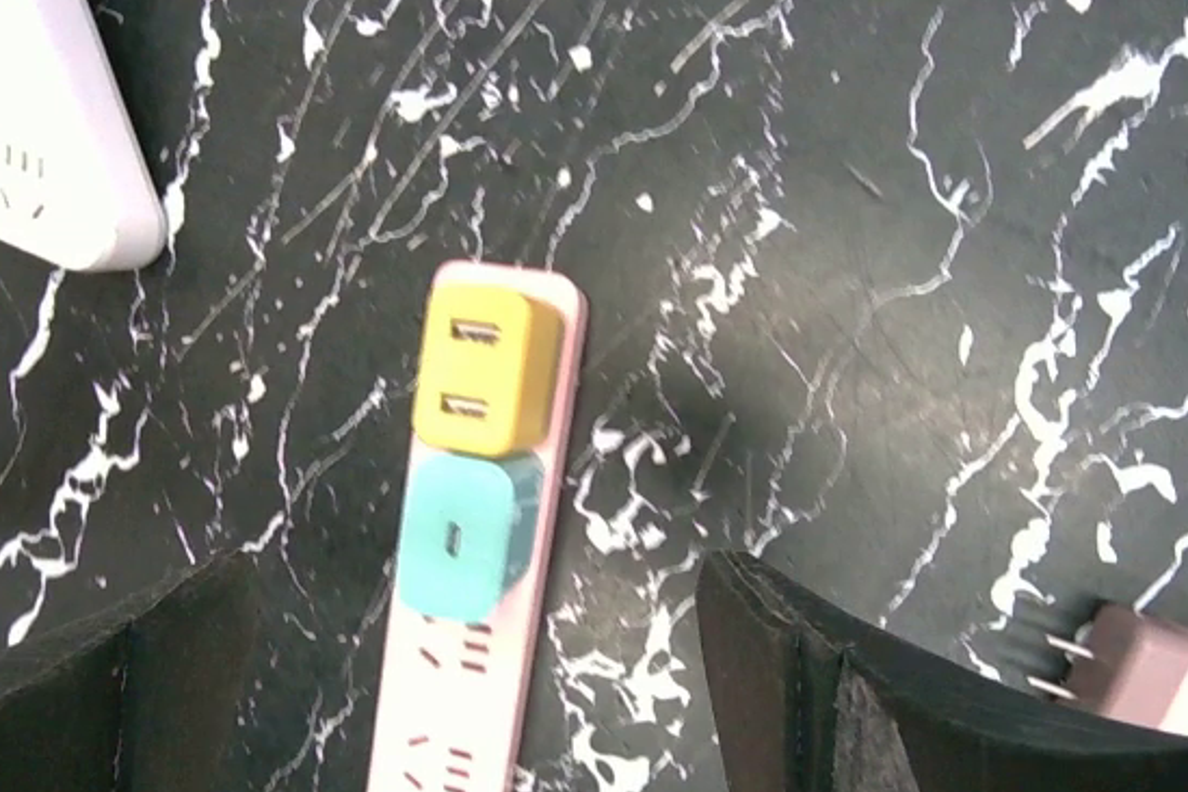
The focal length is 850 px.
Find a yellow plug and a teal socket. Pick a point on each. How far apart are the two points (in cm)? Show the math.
Yellow plug: at (490, 351), depth ≈ 20.4 cm
Teal socket: at (470, 509), depth ≈ 21.1 cm
Difference across the image ≈ 3.8 cm
Depth difference = 21.1 - 20.4 = 0.7 cm
Total distance = sqrt(difference across the image^2 + depth difference^2) = sqrt(3.8^2 + 0.7^2) = 3.9 cm
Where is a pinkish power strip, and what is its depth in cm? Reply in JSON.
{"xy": [446, 736], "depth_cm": 26.7}
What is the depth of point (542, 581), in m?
0.271
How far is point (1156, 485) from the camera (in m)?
0.237
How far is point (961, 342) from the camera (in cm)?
24.4
